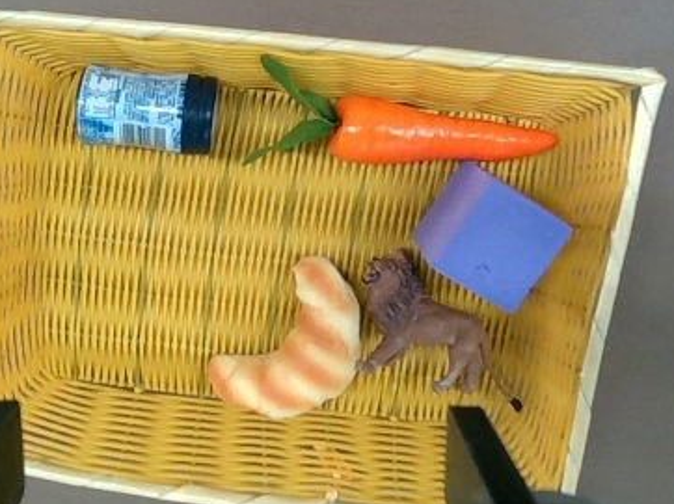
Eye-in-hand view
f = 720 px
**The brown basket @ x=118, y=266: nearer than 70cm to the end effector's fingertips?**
yes

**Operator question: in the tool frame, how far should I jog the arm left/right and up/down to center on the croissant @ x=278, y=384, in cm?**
right 0.6, down 11.9

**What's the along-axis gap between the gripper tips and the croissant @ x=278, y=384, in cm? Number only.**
28.8

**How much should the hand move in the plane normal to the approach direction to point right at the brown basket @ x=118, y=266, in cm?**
left 10.0, down 4.8

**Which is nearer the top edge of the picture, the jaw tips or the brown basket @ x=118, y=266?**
the brown basket @ x=118, y=266

